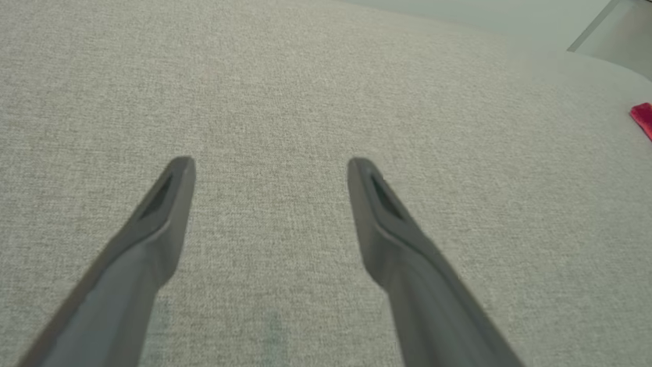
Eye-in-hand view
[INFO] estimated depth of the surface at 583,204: 28.0 cm
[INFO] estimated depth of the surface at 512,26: 82.5 cm
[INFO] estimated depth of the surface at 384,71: 29.9 cm
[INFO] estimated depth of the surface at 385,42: 34.0 cm
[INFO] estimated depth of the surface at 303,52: 27.8 cm
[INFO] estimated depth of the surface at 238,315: 15.3 cm
